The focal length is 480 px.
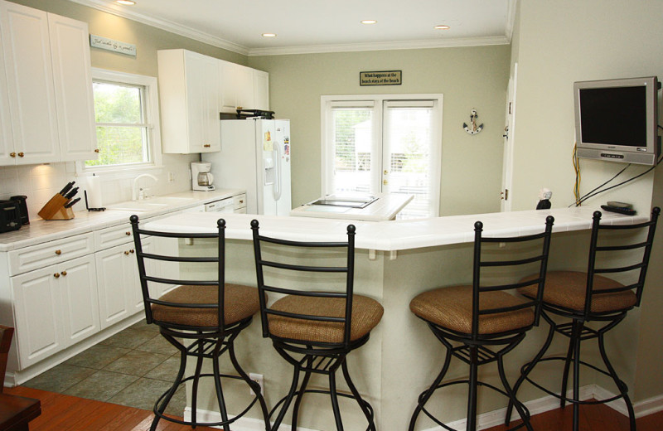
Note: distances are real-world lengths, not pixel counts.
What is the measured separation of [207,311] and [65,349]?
6.39ft

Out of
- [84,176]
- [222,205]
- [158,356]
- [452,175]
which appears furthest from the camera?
[452,175]

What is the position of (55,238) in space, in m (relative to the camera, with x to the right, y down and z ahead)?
(-1.80, 0.15, 3.12)

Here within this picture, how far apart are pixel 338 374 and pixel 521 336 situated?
852 millimetres

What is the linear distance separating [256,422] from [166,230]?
1.09 meters

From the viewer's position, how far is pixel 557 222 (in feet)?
7.27

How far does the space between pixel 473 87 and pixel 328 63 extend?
1.89m

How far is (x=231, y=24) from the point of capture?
5.01 meters

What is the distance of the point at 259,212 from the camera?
553 centimetres

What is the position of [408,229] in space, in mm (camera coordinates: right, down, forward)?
(346, 61, 2131)

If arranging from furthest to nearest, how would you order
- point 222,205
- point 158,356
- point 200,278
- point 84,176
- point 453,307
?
1. point 222,205
2. point 84,176
3. point 158,356
4. point 200,278
5. point 453,307

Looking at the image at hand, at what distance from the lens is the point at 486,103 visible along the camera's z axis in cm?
582

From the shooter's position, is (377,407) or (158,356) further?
(158,356)

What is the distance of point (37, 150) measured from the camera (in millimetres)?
3303

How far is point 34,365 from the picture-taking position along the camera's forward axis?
3076 mm

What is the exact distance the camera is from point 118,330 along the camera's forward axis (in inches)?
150

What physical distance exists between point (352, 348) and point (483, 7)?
3636 millimetres

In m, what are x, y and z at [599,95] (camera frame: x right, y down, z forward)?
(1.41, -0.63, 2.51)

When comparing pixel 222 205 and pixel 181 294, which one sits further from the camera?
pixel 222 205

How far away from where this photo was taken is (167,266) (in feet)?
14.2

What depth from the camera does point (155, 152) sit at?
488cm

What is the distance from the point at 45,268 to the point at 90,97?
1.43 metres

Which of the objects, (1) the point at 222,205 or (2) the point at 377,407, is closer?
(2) the point at 377,407
